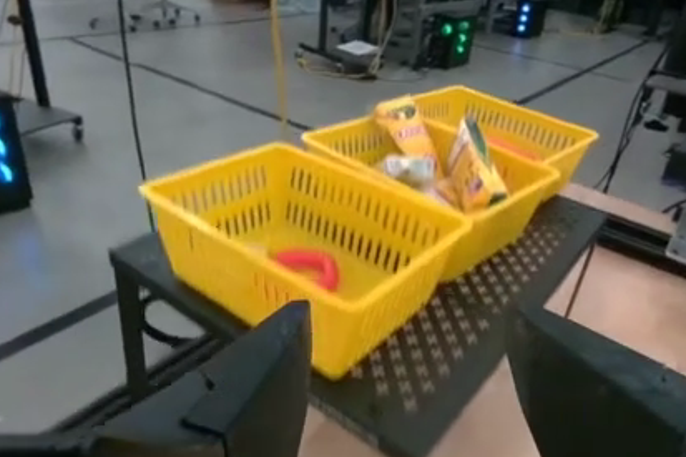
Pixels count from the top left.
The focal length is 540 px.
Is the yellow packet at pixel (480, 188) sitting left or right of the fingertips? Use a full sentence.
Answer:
Relative to my fingers, the yellow packet at pixel (480, 188) is on my right.
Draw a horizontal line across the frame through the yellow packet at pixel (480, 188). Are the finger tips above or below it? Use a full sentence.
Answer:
The finger tips appear below the yellow packet at pixel (480, 188) in the frame.
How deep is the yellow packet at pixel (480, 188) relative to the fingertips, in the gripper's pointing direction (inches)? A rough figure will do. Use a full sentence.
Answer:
Moving straight along its axis, the tool tip reaches the level of the yellow packet at pixel (480, 188) after 9 in.
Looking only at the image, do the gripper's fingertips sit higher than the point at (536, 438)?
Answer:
Yes.
